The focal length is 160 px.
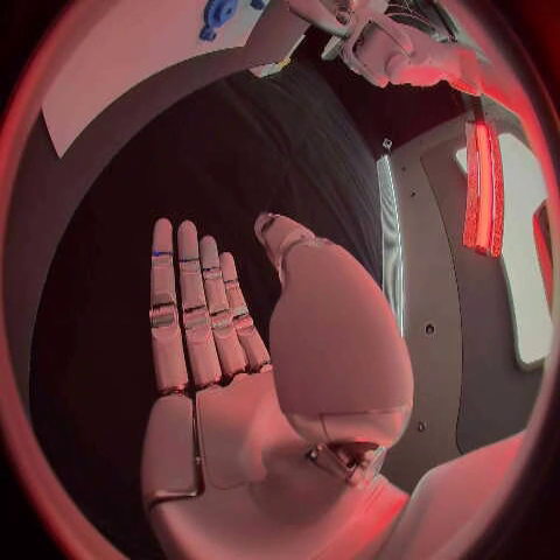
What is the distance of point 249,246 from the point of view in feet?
2.028
